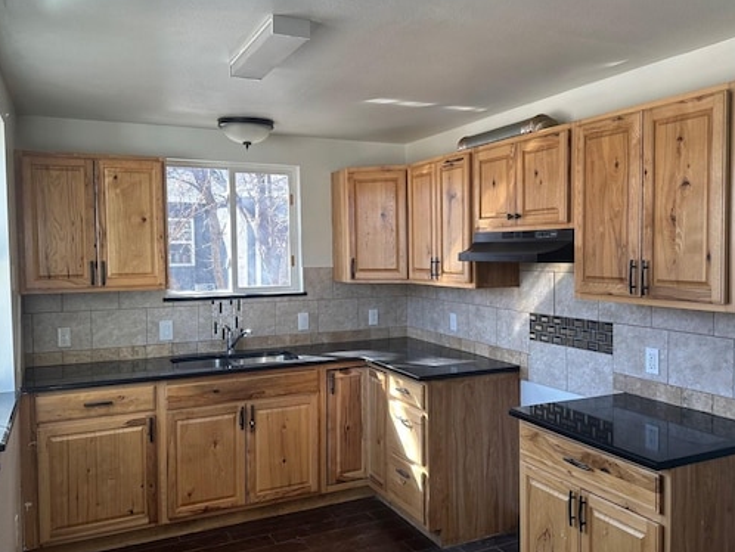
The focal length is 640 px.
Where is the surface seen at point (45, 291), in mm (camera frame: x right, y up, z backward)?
(-1754, -85, -3574)

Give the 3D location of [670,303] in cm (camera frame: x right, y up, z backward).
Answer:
(114, -10, -236)

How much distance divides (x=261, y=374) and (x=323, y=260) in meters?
1.13

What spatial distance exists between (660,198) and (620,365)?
0.94 metres

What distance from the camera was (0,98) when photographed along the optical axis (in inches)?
112

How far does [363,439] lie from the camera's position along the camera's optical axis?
4.10m

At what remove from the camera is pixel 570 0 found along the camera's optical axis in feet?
6.81

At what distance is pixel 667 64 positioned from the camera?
2.74 m

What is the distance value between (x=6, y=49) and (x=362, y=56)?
1.39 m

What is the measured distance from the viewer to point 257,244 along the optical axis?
177 inches

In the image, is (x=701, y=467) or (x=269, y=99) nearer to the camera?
(x=701, y=467)

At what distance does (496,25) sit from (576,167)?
792 mm

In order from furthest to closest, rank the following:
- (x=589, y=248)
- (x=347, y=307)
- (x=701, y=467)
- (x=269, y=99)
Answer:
(x=347, y=307), (x=269, y=99), (x=589, y=248), (x=701, y=467)

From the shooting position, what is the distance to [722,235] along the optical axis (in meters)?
2.18

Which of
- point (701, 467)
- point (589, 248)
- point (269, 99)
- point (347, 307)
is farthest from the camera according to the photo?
point (347, 307)

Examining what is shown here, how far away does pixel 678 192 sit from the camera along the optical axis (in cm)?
233

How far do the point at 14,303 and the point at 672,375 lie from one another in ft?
10.0

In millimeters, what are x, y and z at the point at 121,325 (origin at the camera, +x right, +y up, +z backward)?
(-1515, -306, -4032)

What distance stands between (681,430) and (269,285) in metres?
2.88

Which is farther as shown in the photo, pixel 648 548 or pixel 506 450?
pixel 506 450

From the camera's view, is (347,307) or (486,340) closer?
(486,340)

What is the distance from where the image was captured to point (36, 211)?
11.6 ft

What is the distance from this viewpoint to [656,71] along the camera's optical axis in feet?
9.17
